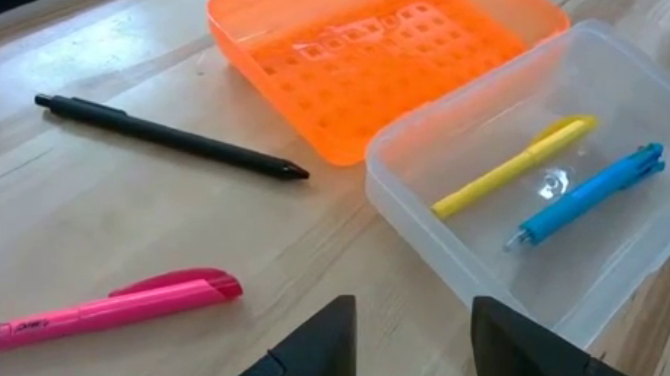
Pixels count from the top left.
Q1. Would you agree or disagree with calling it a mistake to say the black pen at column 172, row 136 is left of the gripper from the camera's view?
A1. disagree

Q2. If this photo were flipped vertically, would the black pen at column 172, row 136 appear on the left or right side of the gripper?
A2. left

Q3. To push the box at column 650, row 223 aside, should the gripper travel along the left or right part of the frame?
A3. right

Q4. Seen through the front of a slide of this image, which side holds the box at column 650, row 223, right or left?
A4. right

